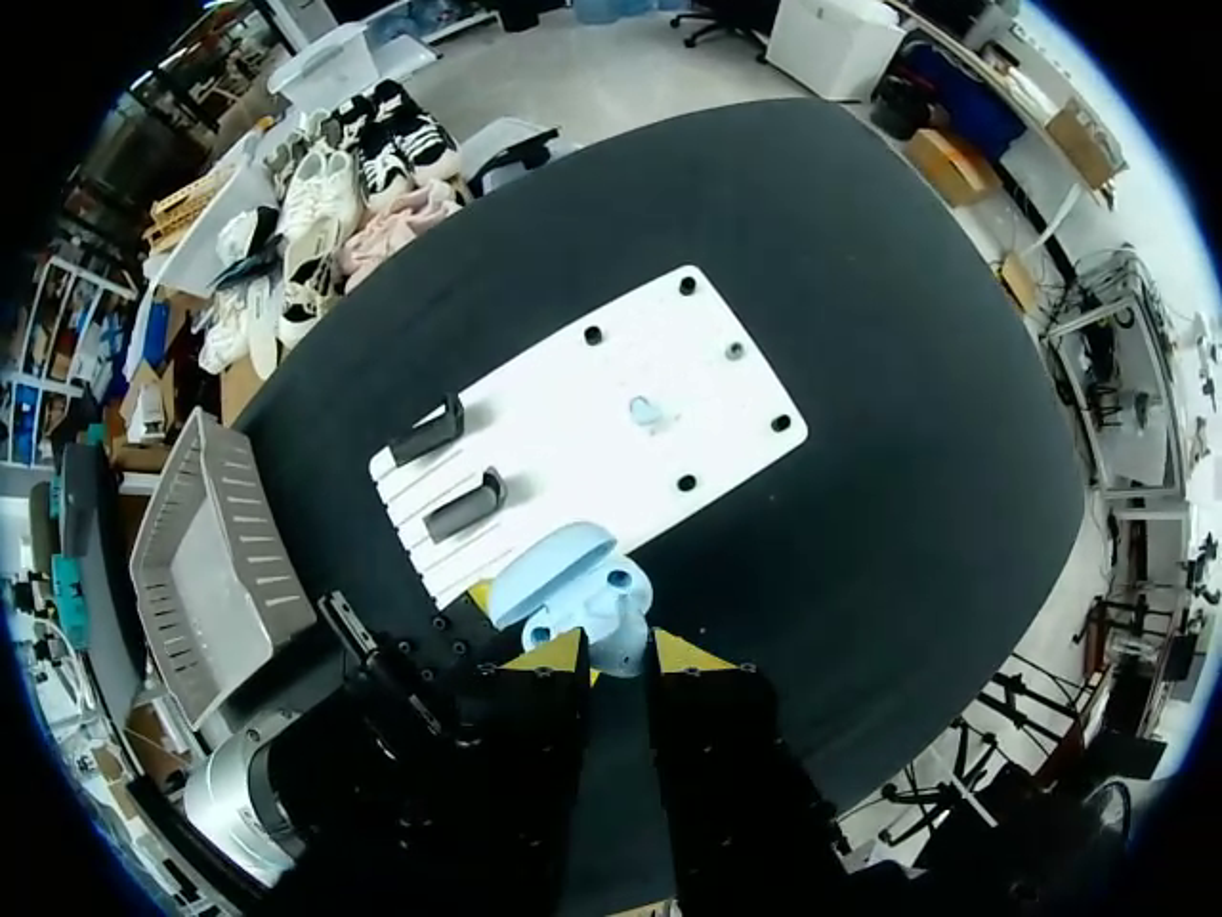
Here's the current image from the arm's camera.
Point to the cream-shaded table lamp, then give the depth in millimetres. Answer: I can't find the cream-shaded table lamp in this picture.
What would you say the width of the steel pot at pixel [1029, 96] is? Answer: I don't see the steel pot anywhere in the frame.
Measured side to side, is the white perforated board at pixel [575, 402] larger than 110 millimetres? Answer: yes
